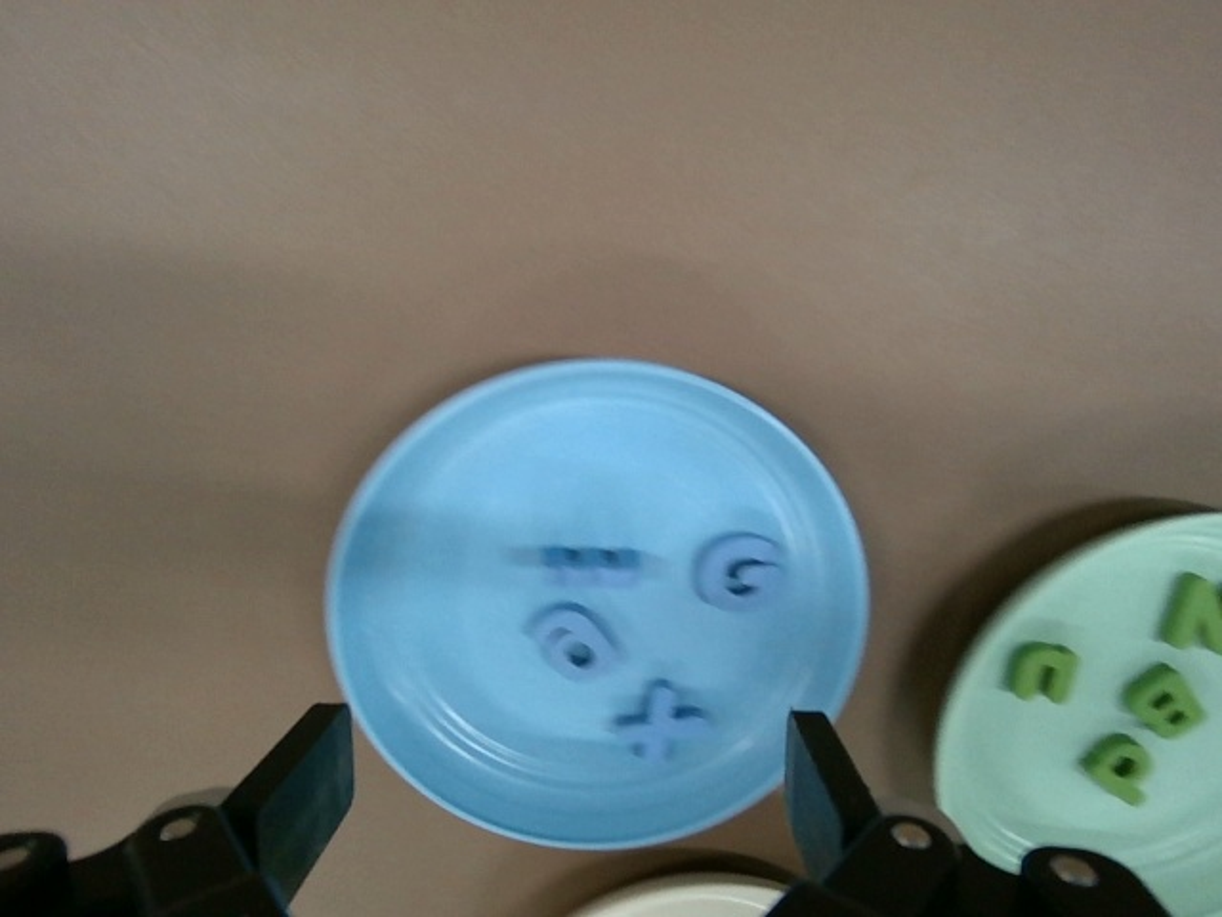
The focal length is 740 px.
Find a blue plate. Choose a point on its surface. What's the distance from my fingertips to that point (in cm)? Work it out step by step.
Where the fingertips would meet: pixel (570, 746), depth ≈ 16.4 cm
Blue plate: pixel (596, 577), depth ≈ 28.8 cm
Ahead = object depth - fingertip depth = 28.8 - 16.4 = 12.4 cm
Right of the fingertips ≈ 0.2 cm
Down from the fingertips ≈ -1.9 cm
Straight-line distance = √(ahead² + right² + down²) = √(12.4² + 0.2² + (-1.9)²) = 12.5 cm
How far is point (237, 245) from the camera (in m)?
0.254
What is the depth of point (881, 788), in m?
0.328
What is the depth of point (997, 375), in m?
0.280
